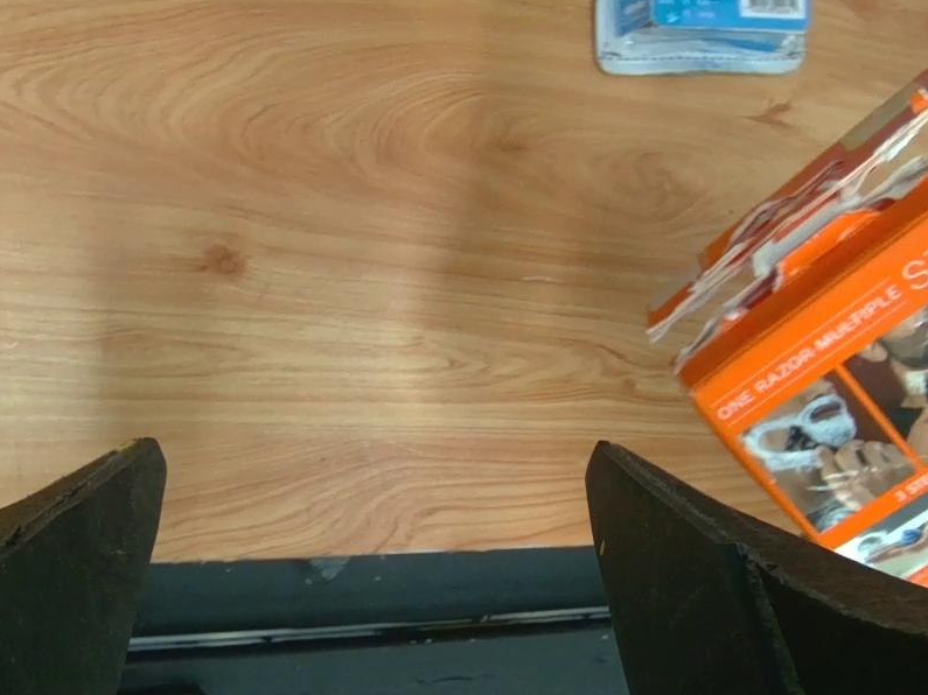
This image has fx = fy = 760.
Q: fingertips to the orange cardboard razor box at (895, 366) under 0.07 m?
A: No.
